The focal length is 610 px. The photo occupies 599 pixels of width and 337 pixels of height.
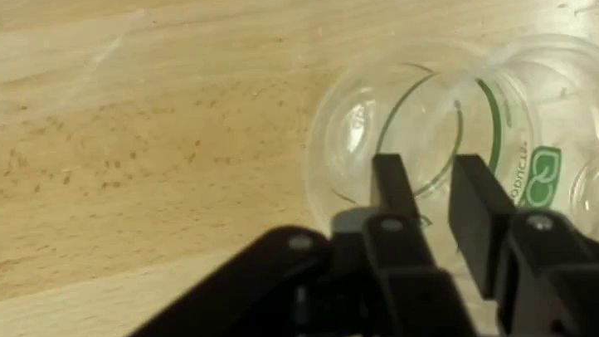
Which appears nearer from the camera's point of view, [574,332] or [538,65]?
[574,332]

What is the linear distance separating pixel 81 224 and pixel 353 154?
0.144 meters

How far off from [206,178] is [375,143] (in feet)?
0.302

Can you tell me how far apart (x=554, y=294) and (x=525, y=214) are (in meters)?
0.032

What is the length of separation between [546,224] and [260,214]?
0.214 m

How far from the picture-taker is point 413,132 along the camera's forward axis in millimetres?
333

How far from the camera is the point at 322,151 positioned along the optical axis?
0.327 m

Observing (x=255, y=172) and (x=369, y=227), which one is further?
(x=255, y=172)

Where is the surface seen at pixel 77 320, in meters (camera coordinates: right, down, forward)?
(-0.113, 0.078, 0.319)

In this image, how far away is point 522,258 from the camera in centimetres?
11.8

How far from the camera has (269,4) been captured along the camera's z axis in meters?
0.316

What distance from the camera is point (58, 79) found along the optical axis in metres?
0.307

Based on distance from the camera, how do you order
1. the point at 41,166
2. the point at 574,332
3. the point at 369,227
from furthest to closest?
the point at 41,166, the point at 369,227, the point at 574,332

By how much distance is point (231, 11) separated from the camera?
12.37 inches

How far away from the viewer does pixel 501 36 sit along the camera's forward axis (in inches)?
13.12

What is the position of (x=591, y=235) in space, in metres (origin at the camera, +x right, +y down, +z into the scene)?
(0.173, 0.040, 0.351)

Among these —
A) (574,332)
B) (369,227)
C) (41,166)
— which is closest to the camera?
(574,332)

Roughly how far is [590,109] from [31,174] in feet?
0.998

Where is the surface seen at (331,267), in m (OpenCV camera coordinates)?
(0.006, 0.019, 0.119)

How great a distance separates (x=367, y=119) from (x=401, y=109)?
0.020 m

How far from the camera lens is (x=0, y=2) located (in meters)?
0.300

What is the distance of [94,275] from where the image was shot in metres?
0.318
